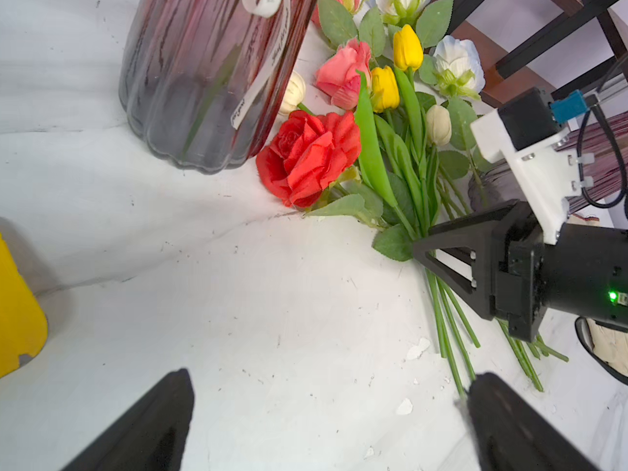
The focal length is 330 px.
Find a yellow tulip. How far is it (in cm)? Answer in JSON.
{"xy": [406, 44], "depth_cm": 38.3}
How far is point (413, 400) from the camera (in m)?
0.28
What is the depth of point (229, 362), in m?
0.21
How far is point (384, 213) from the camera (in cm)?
32.1
